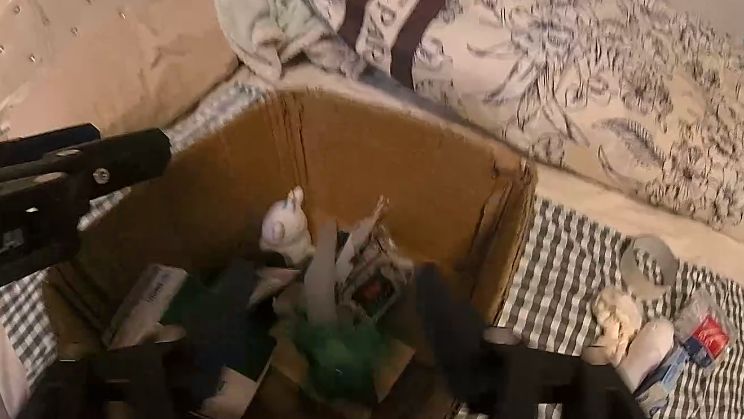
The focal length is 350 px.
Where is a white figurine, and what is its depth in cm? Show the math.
Pixel: (286, 234)
Endpoints: (261, 232), (307, 224)
Size in the image = √((307 − 261)² + (232 − 224)²) = 47 px
True size ≈ 4.3 cm
Distance from the camera = focal length × true size / size in the image = 350 × 4.3 / 47 = 32.0 cm
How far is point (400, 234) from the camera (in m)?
0.327
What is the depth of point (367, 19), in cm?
46.7
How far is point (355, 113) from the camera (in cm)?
28.3
